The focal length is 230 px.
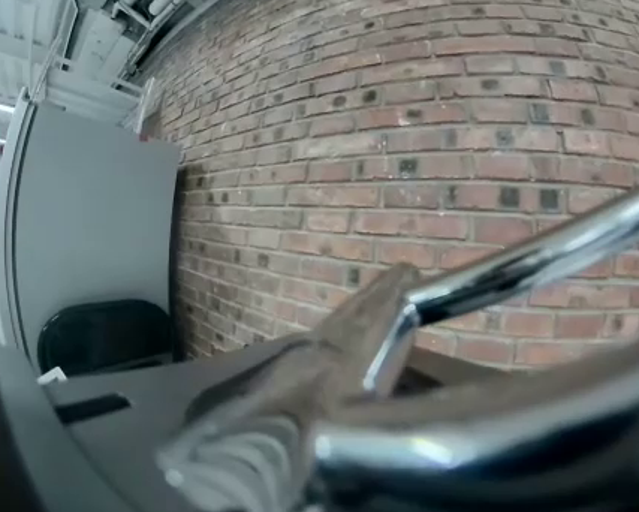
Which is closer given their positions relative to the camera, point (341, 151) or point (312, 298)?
point (341, 151)

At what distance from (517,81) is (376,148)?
347 mm

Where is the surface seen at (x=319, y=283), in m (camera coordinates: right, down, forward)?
(0.000, 0.065, 0.534)

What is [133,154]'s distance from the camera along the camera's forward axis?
0.552 metres

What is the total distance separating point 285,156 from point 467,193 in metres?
0.447

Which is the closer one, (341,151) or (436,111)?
(436,111)

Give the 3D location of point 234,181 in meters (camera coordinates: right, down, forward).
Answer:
(-0.268, -0.226, 0.655)

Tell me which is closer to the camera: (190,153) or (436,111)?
(436,111)

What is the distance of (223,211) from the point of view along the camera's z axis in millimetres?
683

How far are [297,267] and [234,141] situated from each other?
46.5 cm

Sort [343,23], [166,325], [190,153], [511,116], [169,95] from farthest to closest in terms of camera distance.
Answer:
[169,95]
[190,153]
[166,325]
[343,23]
[511,116]

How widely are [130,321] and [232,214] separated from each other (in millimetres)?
460

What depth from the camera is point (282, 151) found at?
22.14 inches

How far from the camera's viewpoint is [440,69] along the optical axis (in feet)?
1.167

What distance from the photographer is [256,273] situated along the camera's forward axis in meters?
0.627

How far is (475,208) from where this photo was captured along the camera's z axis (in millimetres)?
367

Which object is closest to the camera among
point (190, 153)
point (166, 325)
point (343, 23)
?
point (343, 23)

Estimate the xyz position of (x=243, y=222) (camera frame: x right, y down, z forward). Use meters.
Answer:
(-0.225, -0.096, 0.642)

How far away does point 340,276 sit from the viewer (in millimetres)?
508

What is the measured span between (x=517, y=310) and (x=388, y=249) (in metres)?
0.281

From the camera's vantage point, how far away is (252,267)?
2.081ft

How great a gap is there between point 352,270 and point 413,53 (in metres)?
0.533

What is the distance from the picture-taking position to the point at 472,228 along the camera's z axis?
14.69 inches
